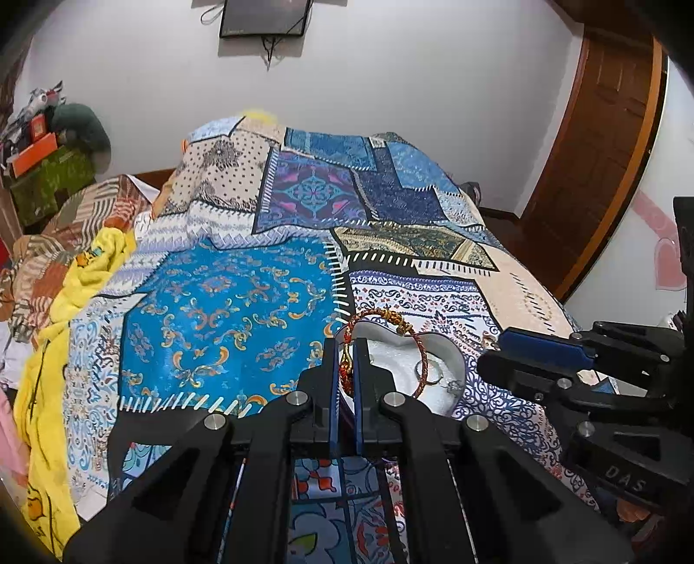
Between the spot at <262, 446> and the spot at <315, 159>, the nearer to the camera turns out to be the spot at <262, 446>.
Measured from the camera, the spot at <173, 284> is 22.5 cm away.
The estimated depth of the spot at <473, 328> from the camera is 25.6 cm.
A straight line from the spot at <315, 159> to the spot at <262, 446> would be 60.9 cm long.
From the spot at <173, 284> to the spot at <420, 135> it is 156.4 cm.
